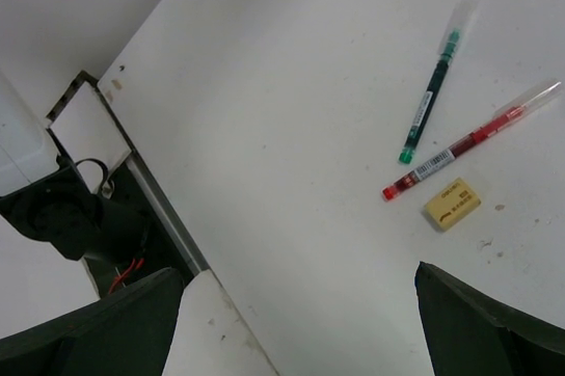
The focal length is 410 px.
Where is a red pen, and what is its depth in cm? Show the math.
Location: (542, 94)
Endpoints: (382, 193), (560, 82)
Size in pixels = √((560 - 382)² + (193 - 82)²) = 210 px
Physical size ≈ 14.3 cm
Depth = focal length · physical size / size in pixels = 410 · 14.3 / 210 = 27.9 cm
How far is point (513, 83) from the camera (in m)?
0.295
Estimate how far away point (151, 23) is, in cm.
56.2
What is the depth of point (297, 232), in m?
0.352
